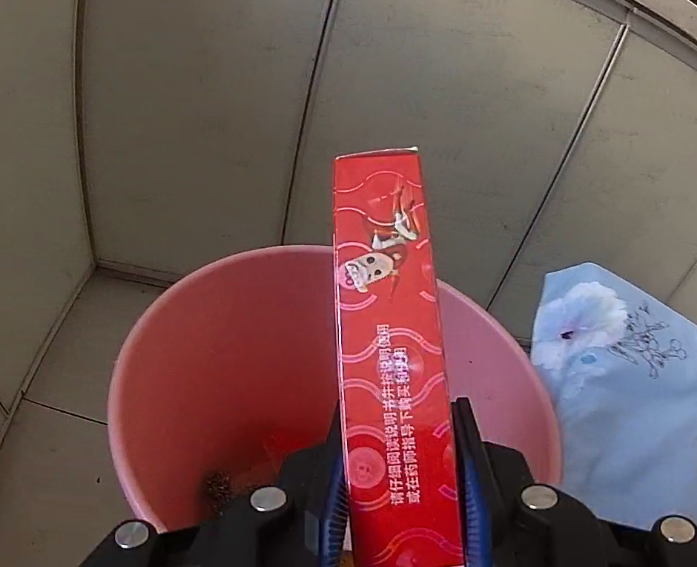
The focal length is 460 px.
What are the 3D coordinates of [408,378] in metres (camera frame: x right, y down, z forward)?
(0.013, 0.020, 0.096)

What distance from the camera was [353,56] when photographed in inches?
22.29

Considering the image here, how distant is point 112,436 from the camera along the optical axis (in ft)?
0.537

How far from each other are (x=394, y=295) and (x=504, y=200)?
2.136 feet

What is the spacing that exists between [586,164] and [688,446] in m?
0.526

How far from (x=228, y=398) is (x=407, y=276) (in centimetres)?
23.7

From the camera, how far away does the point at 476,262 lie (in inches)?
30.66

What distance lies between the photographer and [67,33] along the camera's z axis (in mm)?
500

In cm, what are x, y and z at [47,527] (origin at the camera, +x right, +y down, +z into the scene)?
(-45.0, 33.9, 48.7)

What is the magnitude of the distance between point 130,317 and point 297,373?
596mm

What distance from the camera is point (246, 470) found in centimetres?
35.2

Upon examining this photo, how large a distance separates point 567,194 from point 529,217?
76 mm

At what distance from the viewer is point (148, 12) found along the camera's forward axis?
52.1 cm

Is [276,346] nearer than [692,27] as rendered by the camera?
Yes

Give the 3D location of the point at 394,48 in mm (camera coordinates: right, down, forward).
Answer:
(54, -315, 555)

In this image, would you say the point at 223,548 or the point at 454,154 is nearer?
the point at 223,548

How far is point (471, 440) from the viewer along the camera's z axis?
0.310 ft

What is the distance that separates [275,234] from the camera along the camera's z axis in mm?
763

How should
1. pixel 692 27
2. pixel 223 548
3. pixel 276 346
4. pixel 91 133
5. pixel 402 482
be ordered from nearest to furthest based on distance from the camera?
pixel 223 548 → pixel 402 482 → pixel 276 346 → pixel 692 27 → pixel 91 133

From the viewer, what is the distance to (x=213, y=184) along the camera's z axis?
70.4cm

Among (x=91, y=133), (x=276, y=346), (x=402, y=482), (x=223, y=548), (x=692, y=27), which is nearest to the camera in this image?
(x=223, y=548)

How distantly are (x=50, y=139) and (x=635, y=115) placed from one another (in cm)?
89.2
